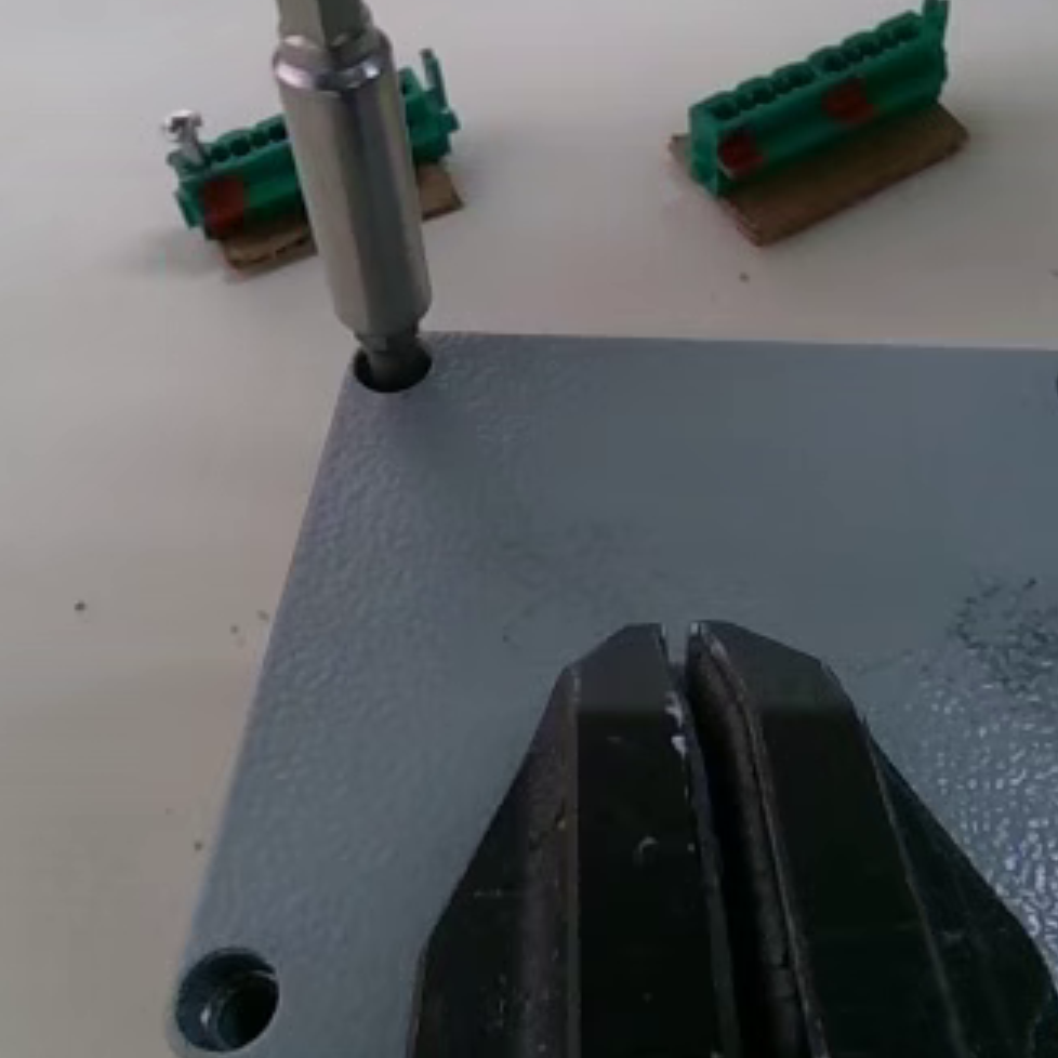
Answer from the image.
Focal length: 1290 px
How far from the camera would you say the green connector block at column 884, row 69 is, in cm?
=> The depth is 21.1 cm.
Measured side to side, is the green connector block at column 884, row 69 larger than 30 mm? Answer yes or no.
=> No
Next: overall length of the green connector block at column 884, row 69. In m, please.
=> I make the green connector block at column 884, row 69 about 0.047 m.
